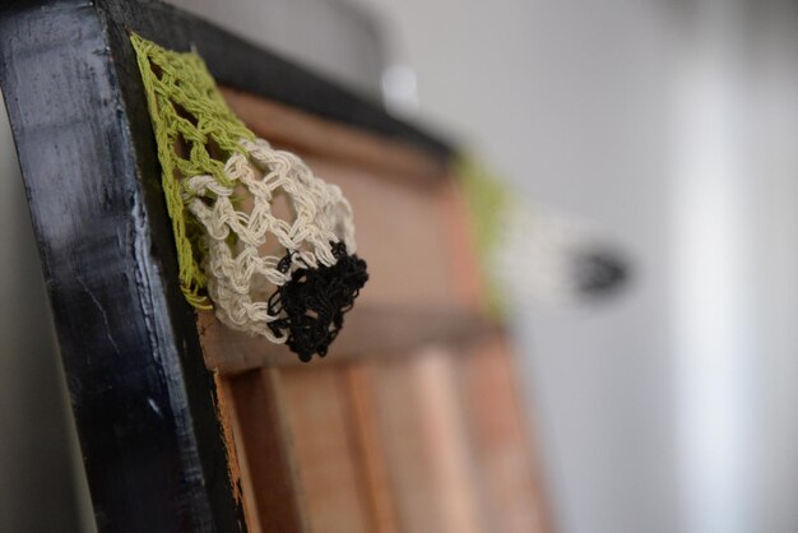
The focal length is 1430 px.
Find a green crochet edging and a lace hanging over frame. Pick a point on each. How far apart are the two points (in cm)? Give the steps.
Green crochet edging: pixel (186, 143), depth ≈ 32.4 cm
Lace hanging over frame: pixel (247, 213), depth ≈ 33.5 cm
Difference in the image plane ≈ 2.0 cm
Depth difference = 33.5 - 32.4 = 1.1 cm
Distance = √(difference in the image plane² + depth difference²) = √(2.0² + 1.1²) = 2.3 cm
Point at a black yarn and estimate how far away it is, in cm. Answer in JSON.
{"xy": [316, 301], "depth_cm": 30.9}
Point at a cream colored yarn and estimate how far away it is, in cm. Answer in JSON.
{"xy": [265, 228], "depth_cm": 30.8}
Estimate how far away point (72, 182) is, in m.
0.300
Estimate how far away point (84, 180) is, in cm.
30.0
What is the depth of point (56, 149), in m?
0.300
